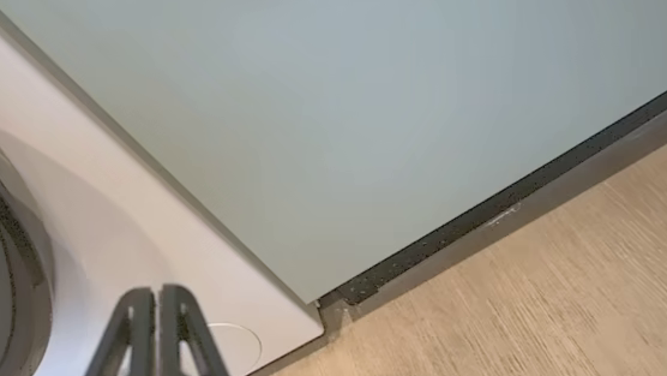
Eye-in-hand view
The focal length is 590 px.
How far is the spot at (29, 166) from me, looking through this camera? Maybe 16.4 inches.
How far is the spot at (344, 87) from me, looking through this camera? Maybe 18.5 inches.
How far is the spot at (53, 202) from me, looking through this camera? Maybe 17.4 inches.
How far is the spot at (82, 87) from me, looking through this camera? Maybe 15.6 inches.
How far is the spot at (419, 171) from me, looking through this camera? Maybe 21.4 inches.
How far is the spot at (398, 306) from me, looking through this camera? Maybe 25.9 inches.
